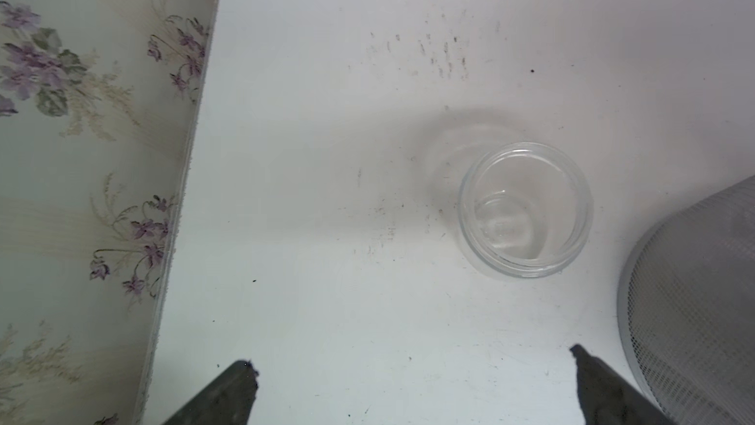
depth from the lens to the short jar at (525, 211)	299 mm
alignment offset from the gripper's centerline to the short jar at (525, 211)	99 mm to the right, 63 mm down
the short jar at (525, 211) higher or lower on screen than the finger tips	higher
